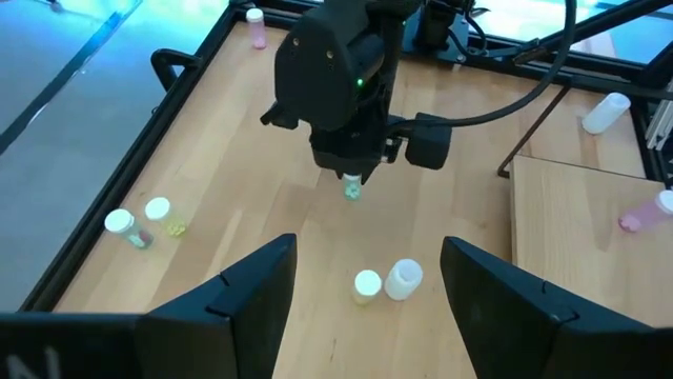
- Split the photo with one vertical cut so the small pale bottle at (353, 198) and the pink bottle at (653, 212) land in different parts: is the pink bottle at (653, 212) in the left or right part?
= right
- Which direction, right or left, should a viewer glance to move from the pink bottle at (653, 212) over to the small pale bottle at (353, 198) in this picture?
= left
